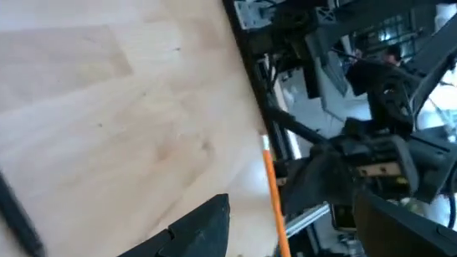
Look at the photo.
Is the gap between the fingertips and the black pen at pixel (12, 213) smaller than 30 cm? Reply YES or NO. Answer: YES
